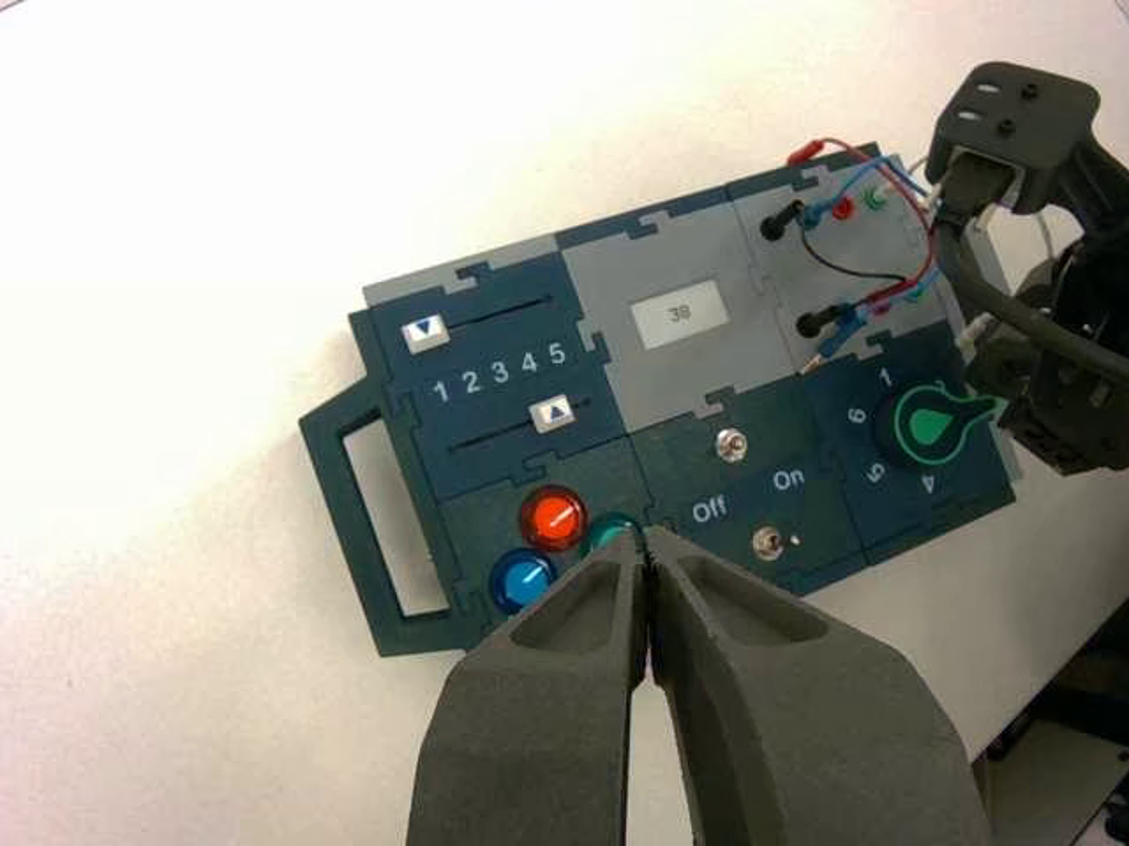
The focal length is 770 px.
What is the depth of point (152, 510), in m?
0.413
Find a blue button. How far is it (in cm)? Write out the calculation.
Pixel: (523, 573)
Endpoints: (494, 603), (542, 556)
Size in pixels = sqrt((542 - 494)**2 + (603 - 556)**2) = 67 px
True size ~ 3.1 cm
Depth = focal length * true size / size in pixels = 770 * 3.1 / 67 = 35.6 cm
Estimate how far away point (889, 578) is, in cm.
49.6
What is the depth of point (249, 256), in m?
0.440
